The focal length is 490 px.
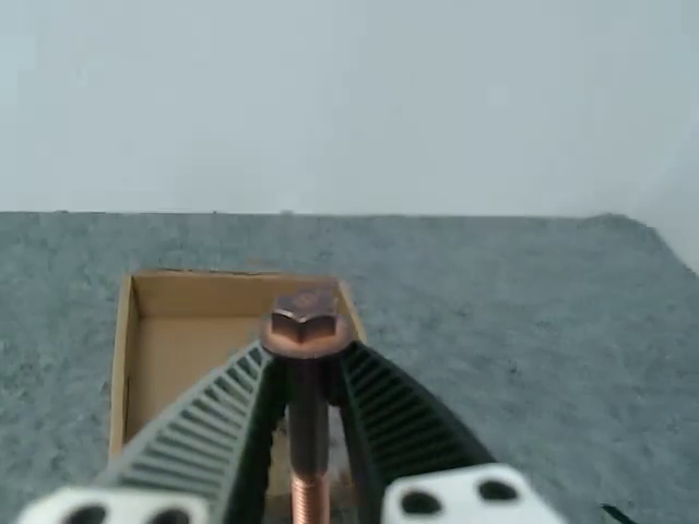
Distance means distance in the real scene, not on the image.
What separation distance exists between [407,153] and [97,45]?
27.7 cm

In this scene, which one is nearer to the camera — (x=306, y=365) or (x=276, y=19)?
(x=306, y=365)

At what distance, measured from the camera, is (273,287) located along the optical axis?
34.7 centimetres

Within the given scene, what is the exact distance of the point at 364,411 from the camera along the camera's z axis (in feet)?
0.312

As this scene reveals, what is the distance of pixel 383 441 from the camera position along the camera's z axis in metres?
0.087

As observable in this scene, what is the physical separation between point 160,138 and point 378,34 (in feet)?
0.637

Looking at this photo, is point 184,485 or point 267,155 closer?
point 184,485

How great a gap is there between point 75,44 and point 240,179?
0.527 ft

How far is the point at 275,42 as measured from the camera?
0.372 metres

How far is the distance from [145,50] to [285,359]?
1.058 ft

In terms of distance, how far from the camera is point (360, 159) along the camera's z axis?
47.5 cm

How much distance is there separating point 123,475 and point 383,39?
1.276 feet

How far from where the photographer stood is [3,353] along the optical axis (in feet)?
0.925

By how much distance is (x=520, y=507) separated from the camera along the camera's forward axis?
0.071m

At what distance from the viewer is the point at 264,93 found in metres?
0.399

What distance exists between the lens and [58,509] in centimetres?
7.0

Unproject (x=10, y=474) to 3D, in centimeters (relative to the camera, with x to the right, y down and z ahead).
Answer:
(-16.6, 10.2, 23.9)

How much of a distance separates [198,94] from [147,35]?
53 millimetres

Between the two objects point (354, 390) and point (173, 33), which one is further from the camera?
point (173, 33)

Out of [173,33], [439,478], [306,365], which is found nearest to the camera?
[439,478]

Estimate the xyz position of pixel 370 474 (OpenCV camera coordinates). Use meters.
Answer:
(0.004, 0.034, 0.082)

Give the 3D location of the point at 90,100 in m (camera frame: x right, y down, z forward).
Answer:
(-0.191, -0.122, 0.365)

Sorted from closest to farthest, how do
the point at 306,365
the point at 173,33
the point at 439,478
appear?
the point at 439,478 < the point at 306,365 < the point at 173,33
